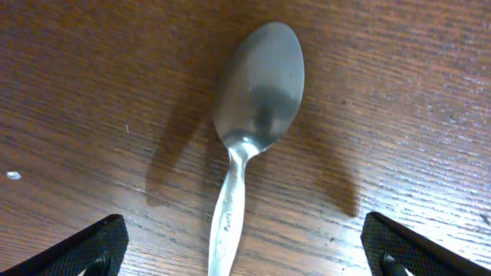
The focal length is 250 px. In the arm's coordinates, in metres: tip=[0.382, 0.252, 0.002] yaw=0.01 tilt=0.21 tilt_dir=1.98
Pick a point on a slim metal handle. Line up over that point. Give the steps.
Slim metal handle: pixel (227, 221)
Going straight down, the gripper lands at: (245, 220)
Offset right in the image ≈ -0.006 m
Offset up in the image ≈ -0.001 m
Image right, in the arm's axes = (cos(yaw), sin(yaw)) = (cos(0.01), sin(0.01)) = (1.000, 0.010)
Image up, in the arm's axes = (-sin(yaw), cos(yaw)) = (-0.010, 1.000)
Move = offset right · image right + offset up · image up = -0.006 · (1.000, 0.010) + (-0.001) · (-0.010, 1.000) = (-0.006, -0.001) m
Target = tip + move = (0.382, 0.252) + (-0.006, -0.001) = (0.376, 0.251) m
Length of the move = √((-0.006)² + (-0.001)²) = 0.006 m
Lined up to begin with (within 0.02 m)? 0.006 < 0.02, so yes
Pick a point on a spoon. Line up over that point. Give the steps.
Spoon: pixel (261, 83)
Going straight down, the gripper lands at: (245, 220)
Offset right in the image ≈ 0.007 m
Offset up in the image ≈ 0.053 m
Image right, in the arm's axes = (cos(yaw), sin(yaw)) = (cos(0.01), sin(0.01)) = (1.000, 0.010)
Image up, in the arm's axes = (-sin(yaw), cos(yaw)) = (-0.010, 1.000)
Move = offset right · image right + offset up · image up = 0.007 · (1.000, 0.010) + 0.053 · (-0.010, 1.000) = (0.006, 0.053) m
Target = tip + move = (0.382, 0.252) + (0.006, 0.053) = (0.388, 0.305) m
Length of the move = √(0.006² + 0.053²) = 0.053 m
Lined up to begin with (within 0.02 m)? 0.053 ≥ 0.02, so no
